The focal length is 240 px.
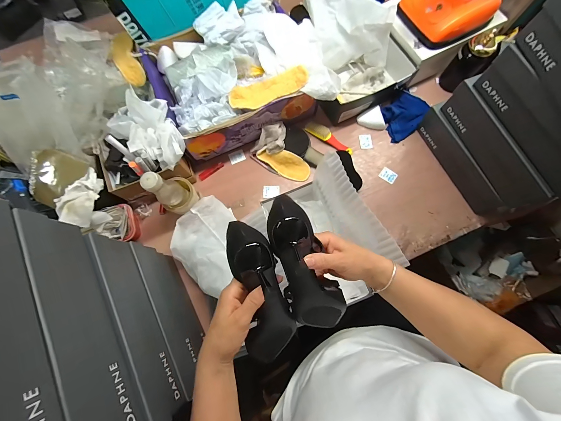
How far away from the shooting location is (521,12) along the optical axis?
0.667 metres

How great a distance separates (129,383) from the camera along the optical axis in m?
0.313

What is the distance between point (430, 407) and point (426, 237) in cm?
49.2

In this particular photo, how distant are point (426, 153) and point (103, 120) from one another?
0.863 metres

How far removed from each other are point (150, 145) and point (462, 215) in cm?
82.3

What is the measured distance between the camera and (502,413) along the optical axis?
7.63 inches

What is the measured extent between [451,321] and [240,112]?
608 millimetres

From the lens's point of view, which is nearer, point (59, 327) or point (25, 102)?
point (59, 327)

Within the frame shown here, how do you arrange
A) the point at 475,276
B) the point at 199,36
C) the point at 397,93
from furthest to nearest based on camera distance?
the point at 475,276 → the point at 397,93 → the point at 199,36

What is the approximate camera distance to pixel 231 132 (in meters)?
0.630

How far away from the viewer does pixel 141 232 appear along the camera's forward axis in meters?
0.674

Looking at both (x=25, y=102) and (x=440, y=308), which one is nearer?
(x=440, y=308)

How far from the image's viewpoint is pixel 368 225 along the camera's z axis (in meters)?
0.454

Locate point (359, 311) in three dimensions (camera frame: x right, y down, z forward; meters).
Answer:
(0.249, 0.316, 0.755)

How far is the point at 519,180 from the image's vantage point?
0.509 metres

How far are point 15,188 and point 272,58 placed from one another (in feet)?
2.231

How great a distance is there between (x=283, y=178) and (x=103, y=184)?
45.3 cm

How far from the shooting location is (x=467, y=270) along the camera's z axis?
0.949 meters

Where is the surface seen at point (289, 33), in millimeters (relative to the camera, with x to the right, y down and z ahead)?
(23, -437, 595)

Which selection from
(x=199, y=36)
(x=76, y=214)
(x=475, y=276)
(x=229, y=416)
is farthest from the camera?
(x=475, y=276)

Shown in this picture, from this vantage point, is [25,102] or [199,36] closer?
[25,102]

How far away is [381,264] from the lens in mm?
352

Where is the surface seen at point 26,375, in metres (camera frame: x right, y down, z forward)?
(-0.228, 0.148, 0.216)
